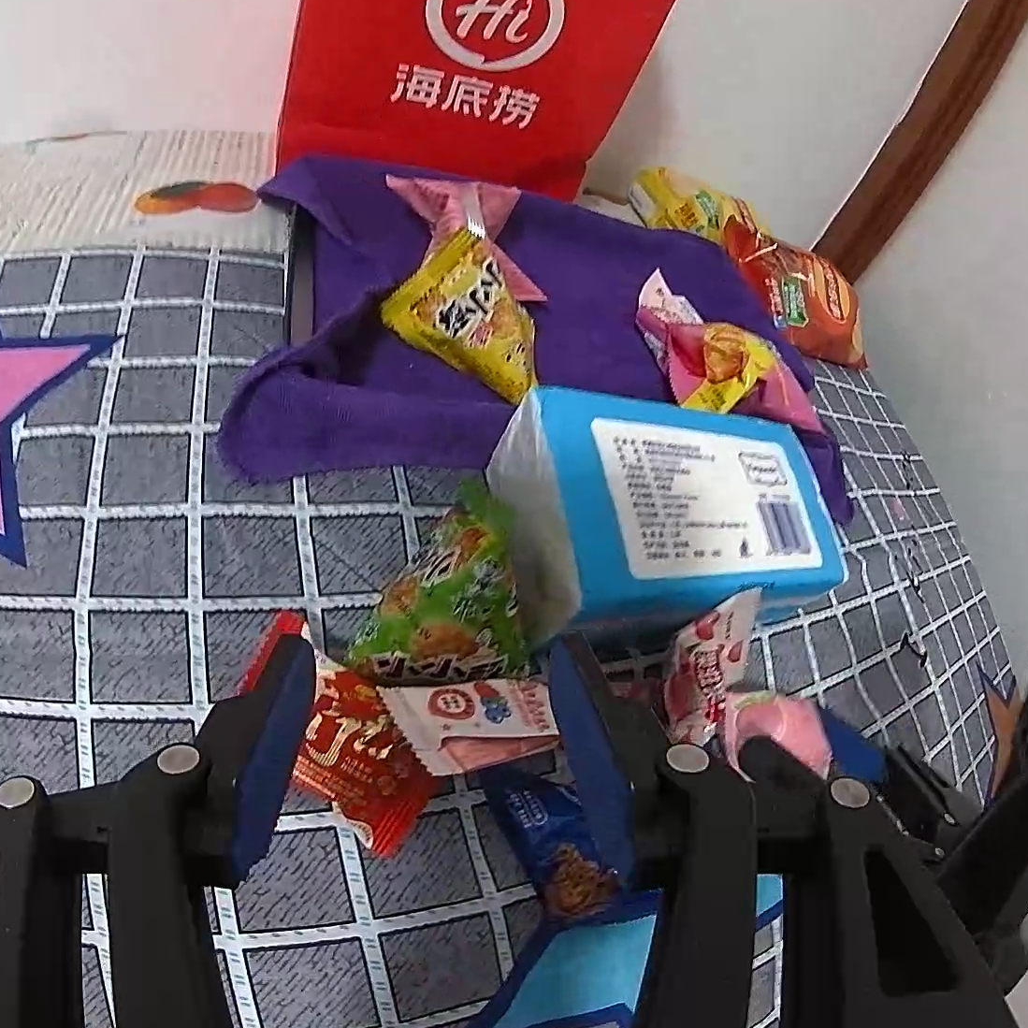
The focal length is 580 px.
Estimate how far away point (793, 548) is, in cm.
21.0
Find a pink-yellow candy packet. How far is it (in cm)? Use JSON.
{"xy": [714, 358], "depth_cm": 28.7}
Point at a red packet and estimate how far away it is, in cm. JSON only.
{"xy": [358, 770], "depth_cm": 15.8}
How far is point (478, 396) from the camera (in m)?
0.269
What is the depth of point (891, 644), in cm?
28.1
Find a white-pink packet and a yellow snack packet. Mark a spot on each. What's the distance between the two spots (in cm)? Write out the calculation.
White-pink packet: at (480, 714), depth ≈ 16.5 cm
Yellow snack packet: at (466, 316), depth ≈ 25.0 cm
Gap across the image ≈ 14.7 cm
Depth gap = 25.0 - 16.5 = 8.5 cm
Total distance = sqrt(gap across the image^2 + depth gap^2) = sqrt(14.7^2 + 8.5^2) = 17.0 cm
